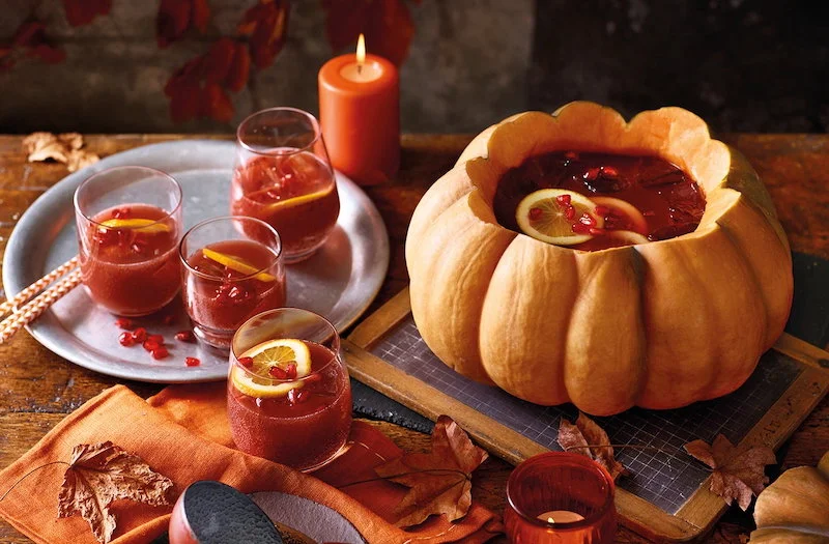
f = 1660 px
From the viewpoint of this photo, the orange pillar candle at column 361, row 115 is 141.9 centimeters away.
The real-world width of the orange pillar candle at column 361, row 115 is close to 6.9 centimeters.
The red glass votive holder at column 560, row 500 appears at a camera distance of 110.1 centimeters.
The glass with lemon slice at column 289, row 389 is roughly 8.3 centimeters across.
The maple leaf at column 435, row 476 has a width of 7.9 centimeters.
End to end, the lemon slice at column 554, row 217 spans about 6.3 centimeters.
